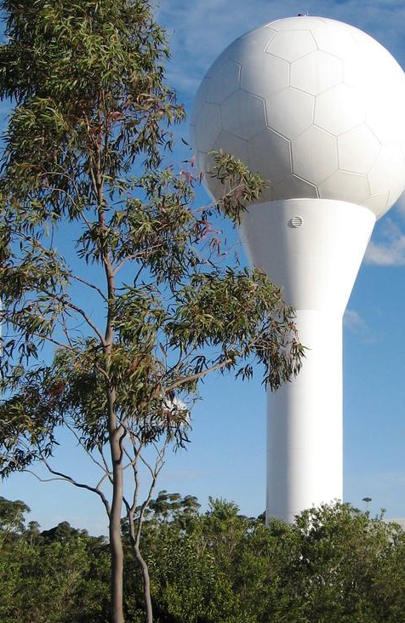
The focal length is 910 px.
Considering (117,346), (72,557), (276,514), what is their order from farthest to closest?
(276,514), (72,557), (117,346)

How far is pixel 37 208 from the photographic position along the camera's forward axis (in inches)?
455

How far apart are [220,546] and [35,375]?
647 centimetres

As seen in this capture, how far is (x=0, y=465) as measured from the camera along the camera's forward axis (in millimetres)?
11988

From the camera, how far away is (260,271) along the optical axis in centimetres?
1239

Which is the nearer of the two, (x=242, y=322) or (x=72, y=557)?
(x=242, y=322)

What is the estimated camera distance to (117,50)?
38.4 ft

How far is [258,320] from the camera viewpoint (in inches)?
479

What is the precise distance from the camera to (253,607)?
1545 cm

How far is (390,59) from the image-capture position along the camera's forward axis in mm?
24603

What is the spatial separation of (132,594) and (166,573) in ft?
2.45

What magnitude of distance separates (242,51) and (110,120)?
39.0ft

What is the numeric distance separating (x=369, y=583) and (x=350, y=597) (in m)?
0.61

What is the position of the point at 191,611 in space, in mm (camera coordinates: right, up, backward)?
(-169, -4753, -14227)

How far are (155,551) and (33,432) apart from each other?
5.26 meters

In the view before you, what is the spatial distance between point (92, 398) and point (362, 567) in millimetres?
9316

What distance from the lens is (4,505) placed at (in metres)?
45.2

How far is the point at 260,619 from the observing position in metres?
16.0

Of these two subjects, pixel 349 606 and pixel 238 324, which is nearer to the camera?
pixel 238 324

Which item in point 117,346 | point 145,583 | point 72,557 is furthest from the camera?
point 72,557

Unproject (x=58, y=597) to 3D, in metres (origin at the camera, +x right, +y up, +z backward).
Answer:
(-2.49, -4.92, -15.48)

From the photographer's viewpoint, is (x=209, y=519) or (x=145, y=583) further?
(x=209, y=519)

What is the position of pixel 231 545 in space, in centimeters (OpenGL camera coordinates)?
(55, -443, -1701)
